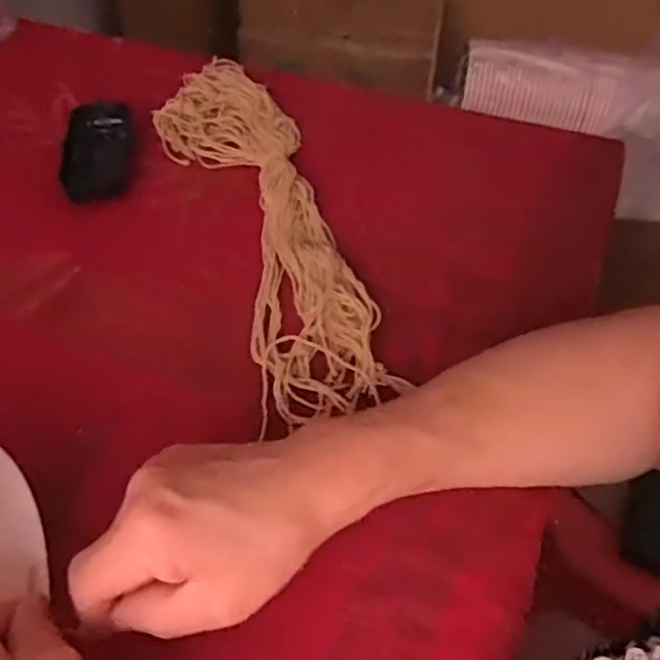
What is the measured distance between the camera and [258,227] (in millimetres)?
505

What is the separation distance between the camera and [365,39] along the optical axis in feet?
4.640

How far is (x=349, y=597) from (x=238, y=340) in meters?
0.175

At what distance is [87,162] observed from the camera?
54.4 cm

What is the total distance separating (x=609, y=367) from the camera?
0.346 m

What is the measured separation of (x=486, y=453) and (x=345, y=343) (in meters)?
0.126

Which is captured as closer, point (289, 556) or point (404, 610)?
point (289, 556)

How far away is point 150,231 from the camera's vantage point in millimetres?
506

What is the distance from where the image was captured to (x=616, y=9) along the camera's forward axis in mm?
1185

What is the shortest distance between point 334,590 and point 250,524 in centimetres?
8.5

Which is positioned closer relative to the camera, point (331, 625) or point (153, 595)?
point (153, 595)

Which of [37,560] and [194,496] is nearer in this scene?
[194,496]

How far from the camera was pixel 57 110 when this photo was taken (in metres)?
0.603

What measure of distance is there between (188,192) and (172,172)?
0.033 m

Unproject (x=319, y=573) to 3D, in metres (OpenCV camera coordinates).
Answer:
(-0.007, 0.122, 0.344)

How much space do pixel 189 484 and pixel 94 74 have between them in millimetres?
488

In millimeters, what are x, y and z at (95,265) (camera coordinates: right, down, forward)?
(-174, -48, 483)

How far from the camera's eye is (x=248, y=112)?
1.894 feet

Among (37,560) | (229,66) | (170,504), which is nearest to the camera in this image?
(170,504)

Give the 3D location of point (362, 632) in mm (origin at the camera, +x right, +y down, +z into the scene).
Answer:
(14, 144, 328)

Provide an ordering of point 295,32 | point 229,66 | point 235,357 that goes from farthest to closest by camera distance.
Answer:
point 295,32
point 229,66
point 235,357

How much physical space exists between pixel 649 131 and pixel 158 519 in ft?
3.275

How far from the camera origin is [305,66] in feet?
4.933
